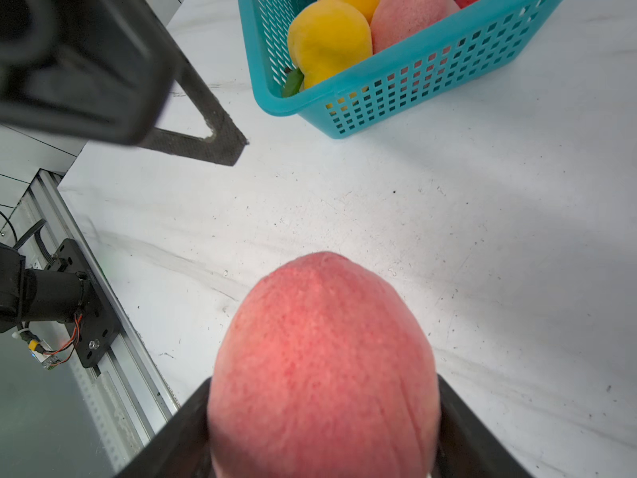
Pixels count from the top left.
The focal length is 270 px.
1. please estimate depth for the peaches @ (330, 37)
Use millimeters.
Around 212 millimeters.
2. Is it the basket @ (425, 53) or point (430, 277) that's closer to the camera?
The basket @ (425, 53).
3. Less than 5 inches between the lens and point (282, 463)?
Yes.
